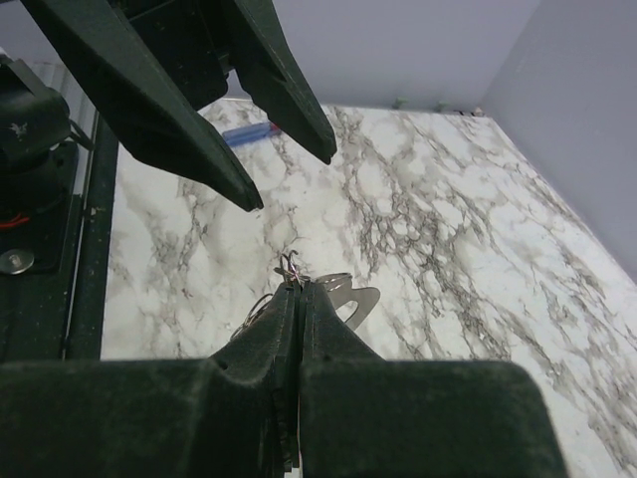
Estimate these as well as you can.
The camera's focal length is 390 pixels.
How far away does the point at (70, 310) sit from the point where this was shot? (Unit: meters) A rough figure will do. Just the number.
0.37
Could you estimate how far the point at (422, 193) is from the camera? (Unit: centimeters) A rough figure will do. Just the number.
60
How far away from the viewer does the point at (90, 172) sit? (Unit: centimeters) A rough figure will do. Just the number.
48
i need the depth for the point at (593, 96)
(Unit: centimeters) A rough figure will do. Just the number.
63
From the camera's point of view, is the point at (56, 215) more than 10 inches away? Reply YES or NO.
YES
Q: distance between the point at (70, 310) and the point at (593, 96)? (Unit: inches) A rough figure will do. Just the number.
31
